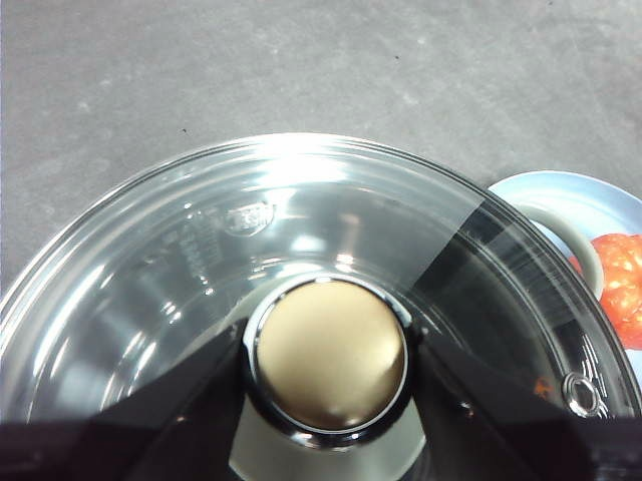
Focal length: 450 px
Question: Find the depth of the spot at (x=457, y=147). I need it in m. Roughly is fine. Digits only.
Answer: 0.41

Question: Now determine: the spot at (x=493, y=258) or the spot at (x=29, y=151), which is farther from the camera?
Answer: spot at (x=29, y=151)

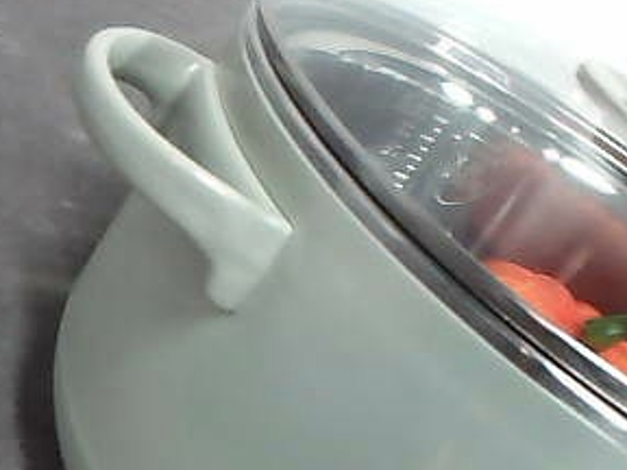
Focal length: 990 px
Question: Find the depth of the spot at (x=112, y=88). I need it in m. Roughly is fine. Digits only.
Answer: 0.21

